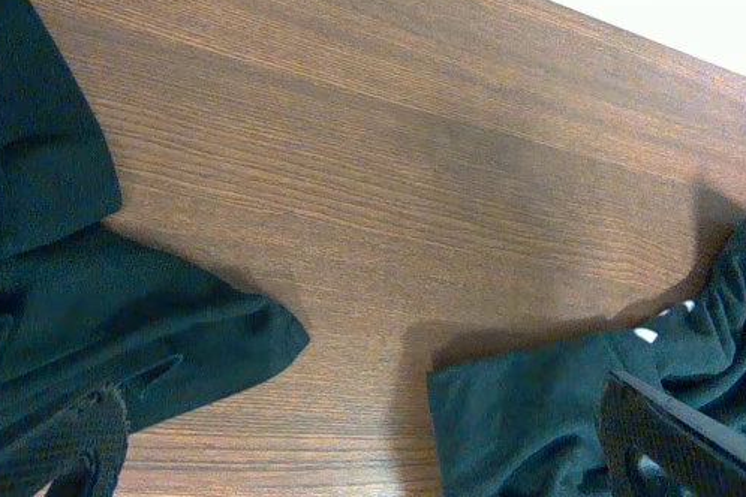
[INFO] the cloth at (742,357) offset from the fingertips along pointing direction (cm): 23.9
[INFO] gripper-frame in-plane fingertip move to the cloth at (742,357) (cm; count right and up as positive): (31.0, -19.7)
